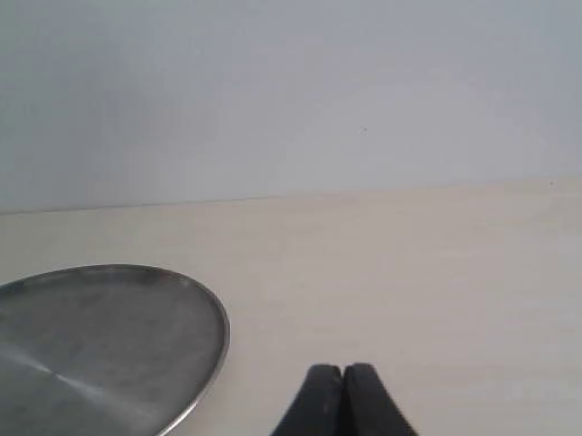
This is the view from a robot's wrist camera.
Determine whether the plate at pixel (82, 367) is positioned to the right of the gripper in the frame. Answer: nope
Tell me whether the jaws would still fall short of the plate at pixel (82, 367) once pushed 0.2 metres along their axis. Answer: yep
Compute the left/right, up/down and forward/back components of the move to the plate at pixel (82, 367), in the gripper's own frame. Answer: 0.208 metres left, 0.177 metres down and 0.299 metres forward
